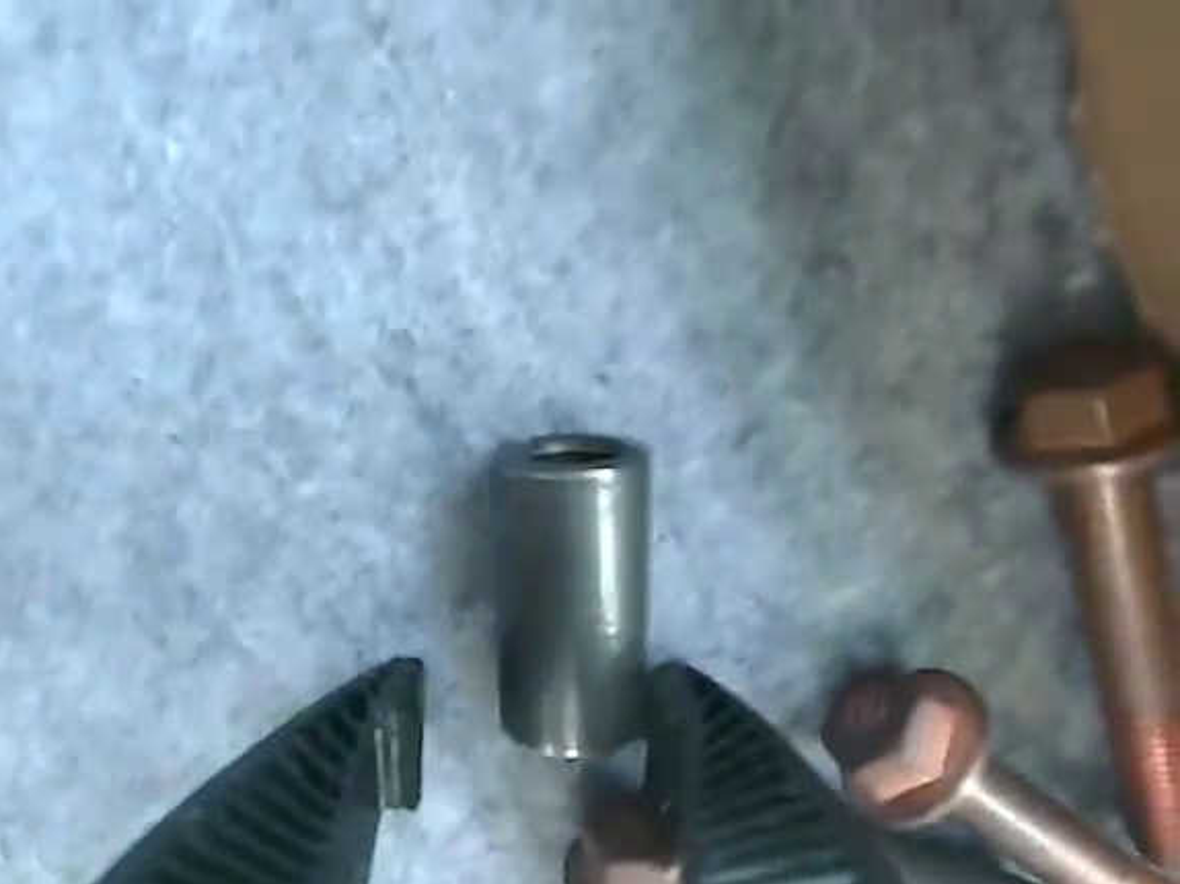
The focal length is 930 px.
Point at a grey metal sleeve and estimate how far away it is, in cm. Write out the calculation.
Position in the image: (570, 586)
Opposite edges: (569, 434), (569, 757)
Span in the image = 757 - 434 = 323 px
True span ≈ 3.7 cm
Distance from the camera = focal length · true span / span in the image = 930 · 3.7 / 323 = 10.7 cm
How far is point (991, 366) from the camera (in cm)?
10.8
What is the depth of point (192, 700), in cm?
11.8
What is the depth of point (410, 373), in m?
0.106
